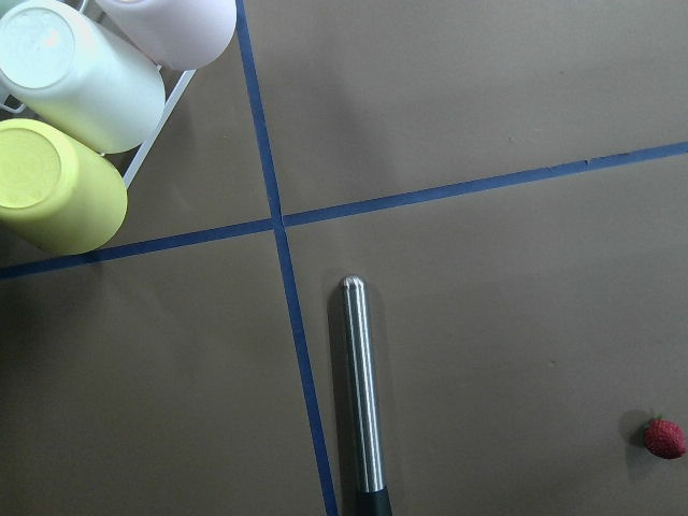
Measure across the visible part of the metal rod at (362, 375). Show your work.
Actual size ≈ 17.4 cm
Edges: (354, 275), (372, 491)
Size in the image = √((372 - 354)² + (491 - 275)²) = 217 px
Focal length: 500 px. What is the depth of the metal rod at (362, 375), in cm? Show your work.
Depth = focal length · actual size / size in the image = 500 · 17.4 / 217 = 40.1 cm
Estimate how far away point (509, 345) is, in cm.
42.1
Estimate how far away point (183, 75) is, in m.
0.408
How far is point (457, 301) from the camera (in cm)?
42.0
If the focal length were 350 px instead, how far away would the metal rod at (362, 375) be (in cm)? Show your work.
Depth = focal length · actual size / size in the image = 350 · 17.4 / 217 = 28.1 cm
